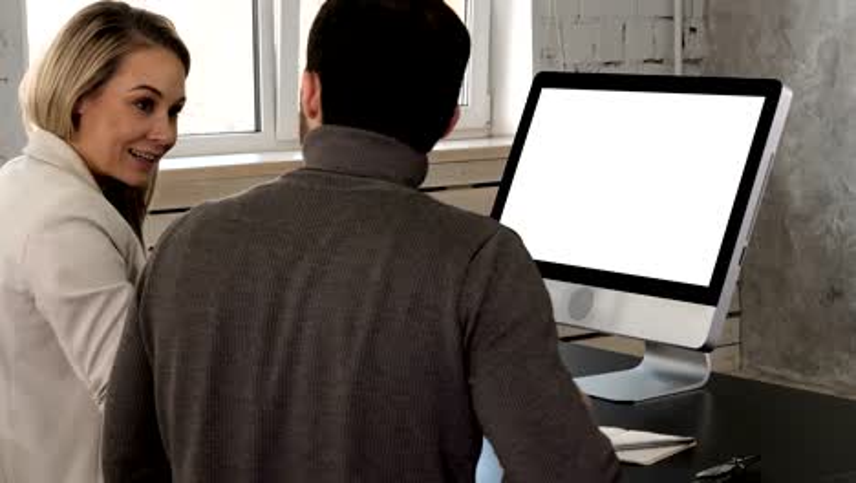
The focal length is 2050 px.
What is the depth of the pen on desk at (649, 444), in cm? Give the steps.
Opposite edges: (614, 447), (694, 439)
Real size ≈ 11.8 cm
Size in the image = √((694 − 614)² + (447 − 439)²) = 80 px
Distance from the camera = focal length × real size ÷ size in the image = 2050 × 11.8 ÷ 80 = 302.4 cm
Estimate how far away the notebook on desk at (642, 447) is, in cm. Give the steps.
Opposite edges: (601, 431), (696, 443)
Real size ≈ 14.0 cm
Size in the image = √((696 − 601)² + (443 − 431)²) = 96 px
Distance from the camera = focal length × real size ÷ size in the image = 2050 × 14.0 ÷ 96 = 299.0 cm
